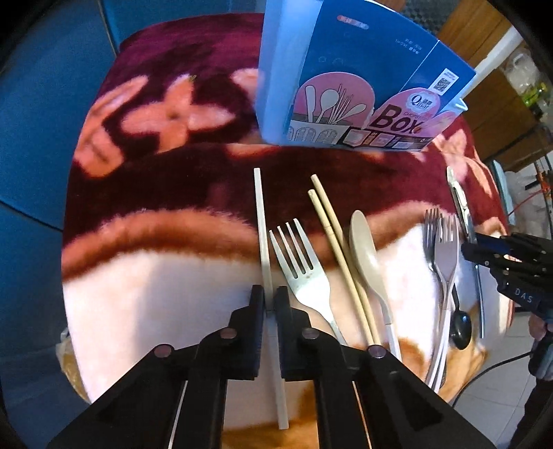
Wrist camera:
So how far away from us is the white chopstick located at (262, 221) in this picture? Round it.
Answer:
~5 inches
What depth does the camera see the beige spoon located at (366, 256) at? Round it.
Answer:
~5 inches
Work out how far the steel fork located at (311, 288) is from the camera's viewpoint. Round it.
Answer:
~5 inches
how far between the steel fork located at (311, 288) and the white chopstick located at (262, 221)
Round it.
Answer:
~2 inches
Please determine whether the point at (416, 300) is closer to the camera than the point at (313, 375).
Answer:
no
